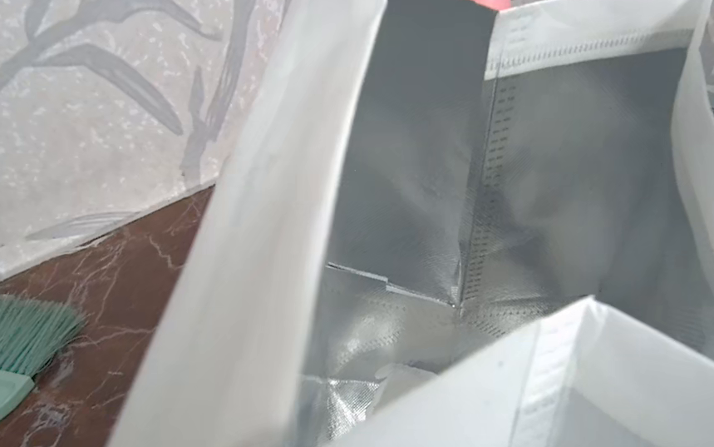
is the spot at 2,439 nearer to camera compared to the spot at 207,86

yes

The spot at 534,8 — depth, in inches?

about 9 in

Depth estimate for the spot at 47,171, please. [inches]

about 20 in

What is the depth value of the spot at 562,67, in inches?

about 9 in

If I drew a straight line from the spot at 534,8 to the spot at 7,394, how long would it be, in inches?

about 16 in

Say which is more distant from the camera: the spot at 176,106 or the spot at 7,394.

the spot at 176,106

